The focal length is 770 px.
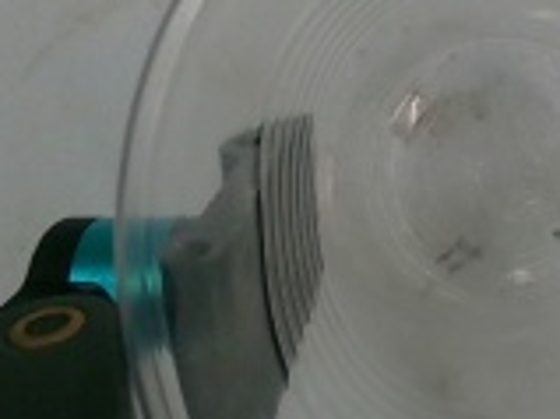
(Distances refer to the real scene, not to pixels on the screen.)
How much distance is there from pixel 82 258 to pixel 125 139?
92 mm

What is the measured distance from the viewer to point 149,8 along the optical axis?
17.4 cm

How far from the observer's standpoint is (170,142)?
0.17 m

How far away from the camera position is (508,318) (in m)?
0.15

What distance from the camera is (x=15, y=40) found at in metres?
0.18

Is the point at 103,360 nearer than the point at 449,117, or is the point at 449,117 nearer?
the point at 103,360

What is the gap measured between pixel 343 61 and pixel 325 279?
46mm

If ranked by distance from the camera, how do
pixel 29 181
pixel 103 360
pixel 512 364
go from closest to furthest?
pixel 103 360 → pixel 512 364 → pixel 29 181

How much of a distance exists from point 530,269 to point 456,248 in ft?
0.05

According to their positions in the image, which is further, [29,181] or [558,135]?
[29,181]

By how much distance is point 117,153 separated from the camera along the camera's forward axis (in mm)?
173

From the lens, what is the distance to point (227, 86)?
0.17 metres

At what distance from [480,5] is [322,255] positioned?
0.06m

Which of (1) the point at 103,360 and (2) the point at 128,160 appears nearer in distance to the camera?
(1) the point at 103,360

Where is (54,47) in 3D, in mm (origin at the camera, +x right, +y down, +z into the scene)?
(-48, -36, 177)

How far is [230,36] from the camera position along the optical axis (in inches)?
6.66

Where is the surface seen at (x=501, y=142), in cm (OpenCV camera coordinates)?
(4.7, -1.4, 15.6)

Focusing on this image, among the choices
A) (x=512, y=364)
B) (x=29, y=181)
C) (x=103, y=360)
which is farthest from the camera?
(x=29, y=181)

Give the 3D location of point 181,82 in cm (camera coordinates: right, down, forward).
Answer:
(-2.0, -2.7, 17.0)

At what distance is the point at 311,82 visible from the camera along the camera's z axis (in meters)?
0.17

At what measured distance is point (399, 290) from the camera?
0.16 m

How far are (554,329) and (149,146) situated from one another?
9.3cm
